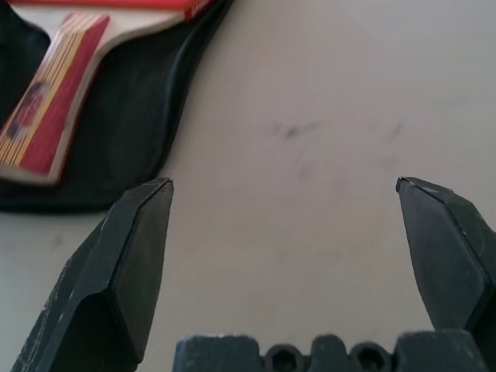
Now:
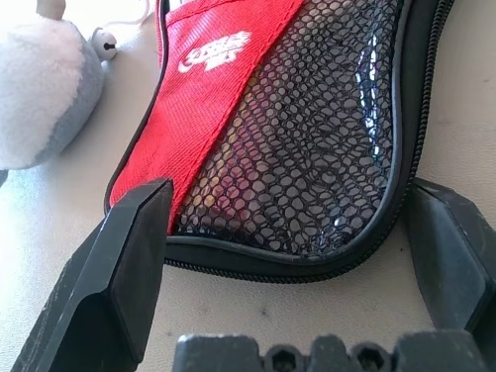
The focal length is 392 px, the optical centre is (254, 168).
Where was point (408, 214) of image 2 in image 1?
[157, 171]
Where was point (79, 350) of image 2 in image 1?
on the gripper
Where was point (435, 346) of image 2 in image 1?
on the gripper
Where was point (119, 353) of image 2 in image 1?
on the gripper
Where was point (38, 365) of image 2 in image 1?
on the gripper
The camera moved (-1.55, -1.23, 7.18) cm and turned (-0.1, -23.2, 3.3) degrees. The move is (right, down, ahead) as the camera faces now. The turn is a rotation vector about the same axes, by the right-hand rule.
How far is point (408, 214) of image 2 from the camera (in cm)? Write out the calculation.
Match in image 1: (157, 171)
Lens distortion: small
With the camera's turn undone = (157, 171) rotated by (0.1, 23.2, -3.3) degrees = (318, 171)
Disparity in x = 318 - 408 = -90 px
Pixels from centre = 318 - 254 = 64 px
Depth = (focal length * move right - pixels from centre * move ahead) / disparity = (392 * (-1.55) - 64 * 7.18) / (-90) = (-607.6 - 459.52) / (-90) = -1067.12 / (-90) = 11.9 cm
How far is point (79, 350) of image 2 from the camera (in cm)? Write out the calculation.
Match in image 1: it moves with the camera, so can't triangulate
Depth by eye: about 7.0 cm
